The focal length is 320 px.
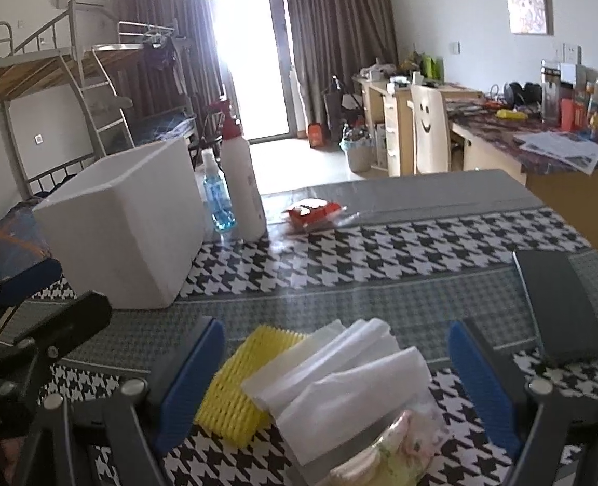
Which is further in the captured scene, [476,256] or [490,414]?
[476,256]

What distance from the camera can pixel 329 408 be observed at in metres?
0.182

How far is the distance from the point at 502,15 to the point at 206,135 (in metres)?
2.855

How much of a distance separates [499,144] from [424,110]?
471mm

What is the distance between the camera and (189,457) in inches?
7.83

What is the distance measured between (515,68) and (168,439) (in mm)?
1784

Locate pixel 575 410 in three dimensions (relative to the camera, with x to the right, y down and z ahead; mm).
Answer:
(67, 43, 48)

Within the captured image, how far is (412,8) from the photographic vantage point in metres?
2.263

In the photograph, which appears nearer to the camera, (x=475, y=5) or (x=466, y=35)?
(x=475, y=5)

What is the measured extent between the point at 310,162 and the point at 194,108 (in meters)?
1.693

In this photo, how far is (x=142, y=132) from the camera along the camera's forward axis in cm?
308.4

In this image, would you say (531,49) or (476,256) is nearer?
(476,256)

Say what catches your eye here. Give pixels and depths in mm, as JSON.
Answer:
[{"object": "foam box", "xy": [127, 219], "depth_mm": 293}]

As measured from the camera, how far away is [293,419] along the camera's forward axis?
17.5cm

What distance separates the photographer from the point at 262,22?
125.14 inches

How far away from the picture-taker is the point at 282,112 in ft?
12.414

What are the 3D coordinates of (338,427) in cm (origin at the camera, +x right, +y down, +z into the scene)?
(2.2, 11.8, 17.8)

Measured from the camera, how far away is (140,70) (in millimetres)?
3295
